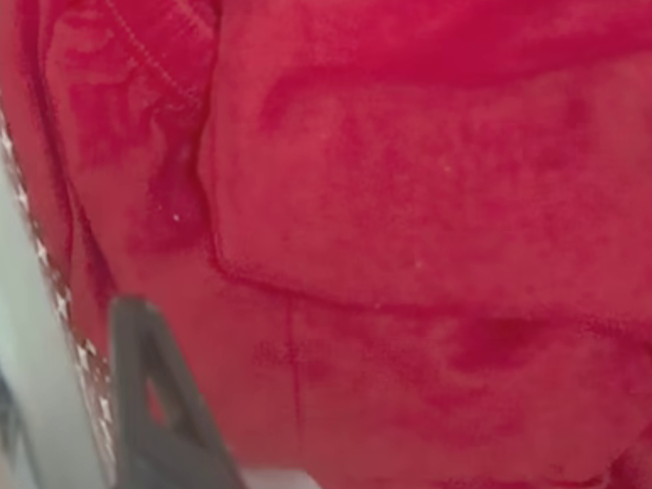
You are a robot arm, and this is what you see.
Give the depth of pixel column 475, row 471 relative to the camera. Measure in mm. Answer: Looks like 206 mm.
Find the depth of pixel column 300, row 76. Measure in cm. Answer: That's 19.7 cm.
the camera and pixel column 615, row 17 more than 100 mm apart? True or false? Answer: True.
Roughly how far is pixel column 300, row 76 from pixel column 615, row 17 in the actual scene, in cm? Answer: I get 7.7 cm.
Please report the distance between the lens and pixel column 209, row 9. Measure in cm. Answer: Roughly 21.6 cm from the viewpoint.
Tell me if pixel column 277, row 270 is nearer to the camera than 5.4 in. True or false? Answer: False.
